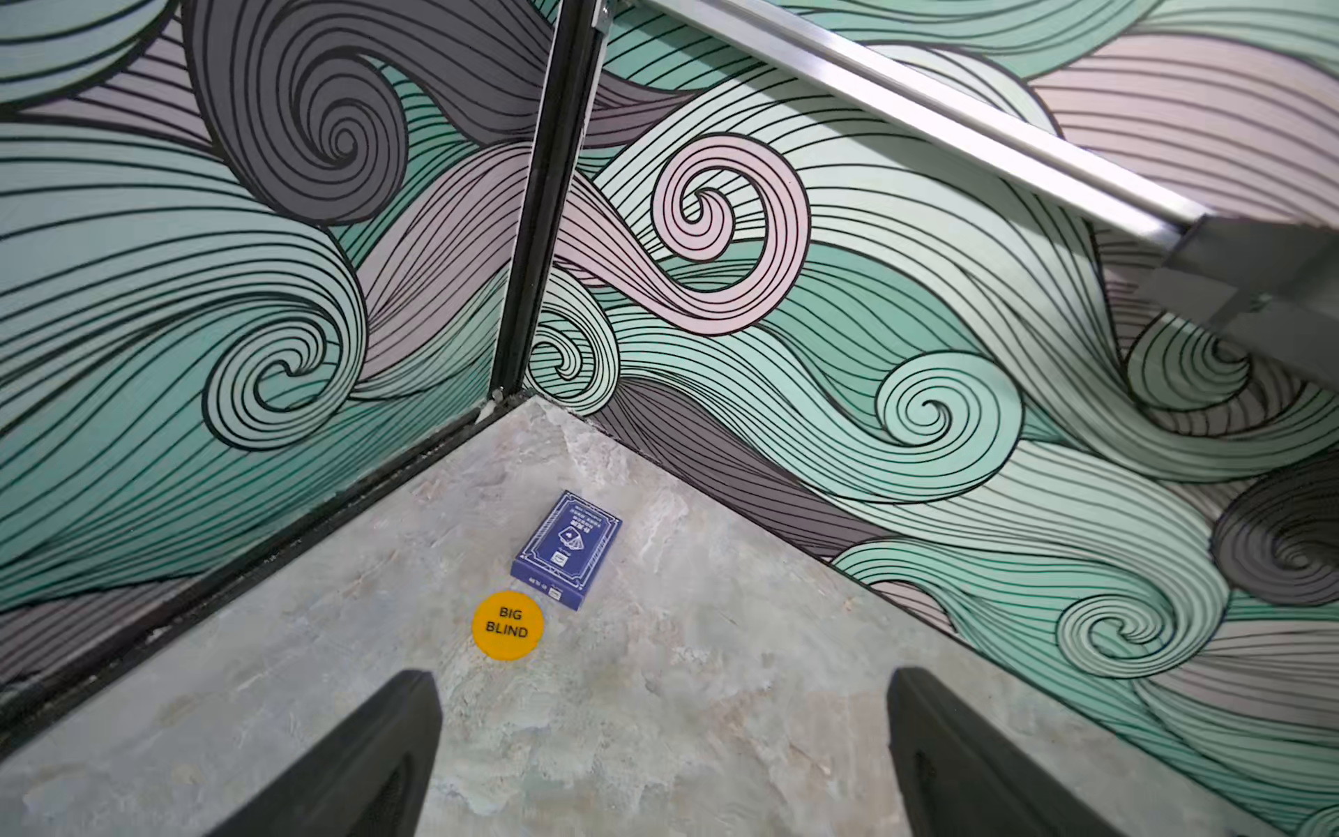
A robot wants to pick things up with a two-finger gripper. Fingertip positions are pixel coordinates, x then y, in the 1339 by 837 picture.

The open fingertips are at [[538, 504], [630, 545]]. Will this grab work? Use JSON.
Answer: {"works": true}

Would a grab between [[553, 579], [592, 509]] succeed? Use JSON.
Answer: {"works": false, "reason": "finger_hits_object"}

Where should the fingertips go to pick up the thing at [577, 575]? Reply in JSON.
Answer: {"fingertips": [[527, 527], [612, 573]]}

